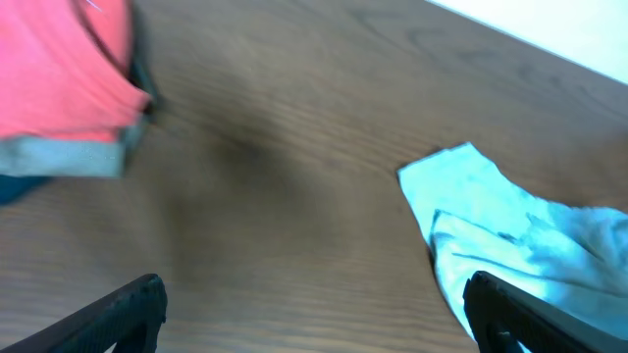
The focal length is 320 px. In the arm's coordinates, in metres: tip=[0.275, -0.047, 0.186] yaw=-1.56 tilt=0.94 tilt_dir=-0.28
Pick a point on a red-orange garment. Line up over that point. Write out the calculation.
Red-orange garment: at (71, 99)
Spot straight below the gripper: (225, 307)
Gap right in the picture ≈ -0.118 m
Gap up in the picture ≈ 0.110 m
Picture right, in the arm's axes = (cos(yaw), sin(yaw)) = (cos(-1.56), sin(-1.56)) = (0.011, -1.000)
Picture up, in the arm's axes = (-sin(yaw), cos(yaw)) = (1.000, 0.011)
Move = gap right × picture right + gap up × picture up = -0.118 × (0.011, -1.000) + 0.110 × (1.000, 0.011) = (0.109, 0.119) m
Target = tip + move = (0.275, -0.047) + (0.109, 0.119) = (0.384, 0.072) m
Distance to move = √(0.109² + 0.119²) = 0.161 m
Lined up already (within 0.02 m)? 0.161 ≥ 0.02, so no
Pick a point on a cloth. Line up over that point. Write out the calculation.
Cloth: at (548, 245)
Spot straight below the gripper: (225, 307)
Gap right in the picture ≈ 0.397 m
Gap up in the picture ≈ 0.084 m
Picture right, in the arm's axes = (cos(yaw), sin(yaw)) = (cos(-1.56), sin(-1.56)) = (0.011, -1.000)
Picture up, in the arm's axes = (-sin(yaw), cos(yaw)) = (1.000, 0.011)
Move = gap right × picture right + gap up × picture up = 0.397 × (0.011, -1.000) + 0.084 × (1.000, 0.011) = (0.088, -0.396) m
Target = tip + move = (0.275, -0.047) + (0.088, -0.396) = (0.363, -0.443) m
Distance to move = √(0.088² + (-0.396)²) = 0.406 m
Lined up already (within 0.02 m)? 0.406 ≥ 0.02, so no
